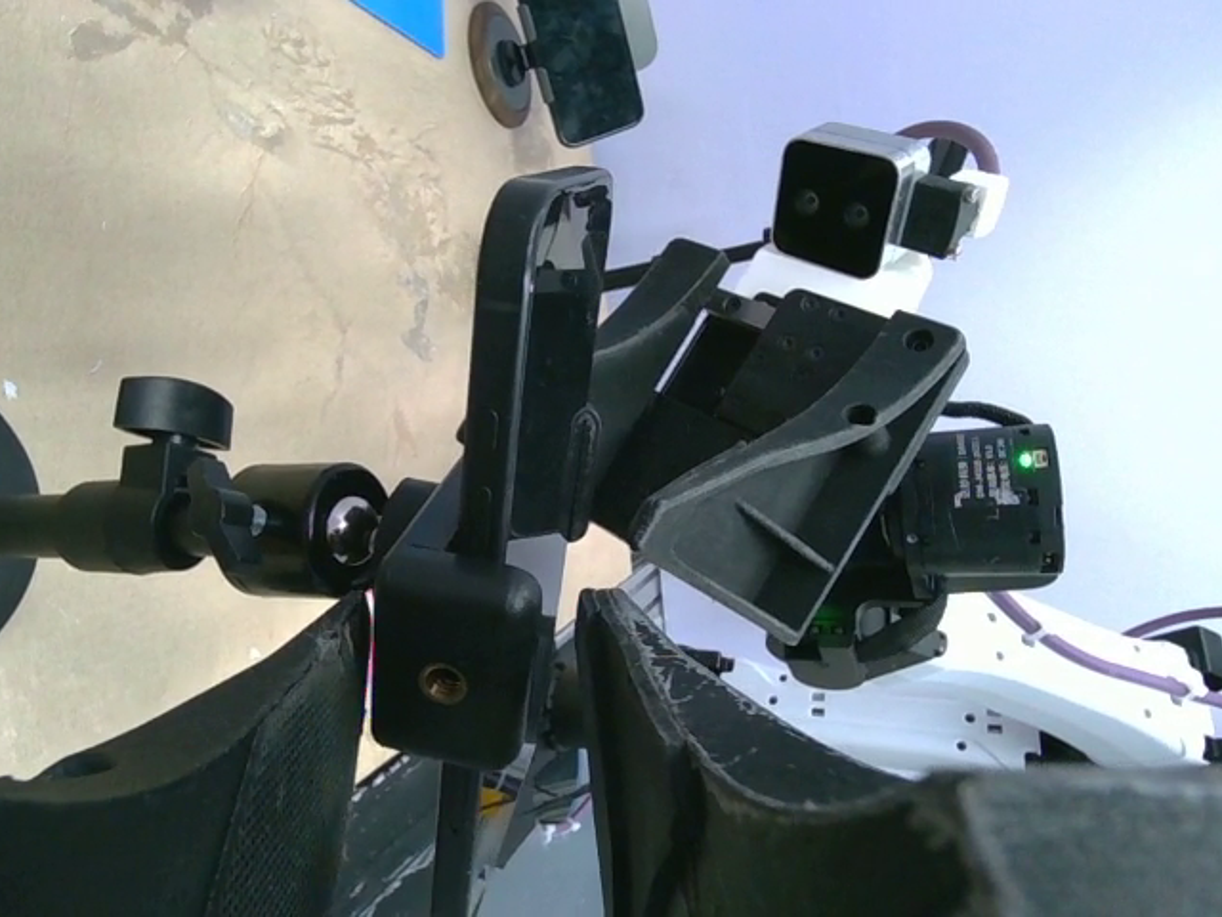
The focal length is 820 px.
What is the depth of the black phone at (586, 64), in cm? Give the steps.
True size ≈ 7.2 cm
Edge pixels: (537, 77), (631, 53)
Size in pixels = √((631 − 537)² + (77 − 53)²) = 97 px
Depth = focal length × true size ÷ size in pixels = 820 × 7.2 ÷ 97 = 60.9 cm
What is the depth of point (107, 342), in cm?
33.4
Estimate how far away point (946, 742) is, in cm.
50.7
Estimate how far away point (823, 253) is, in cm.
27.9
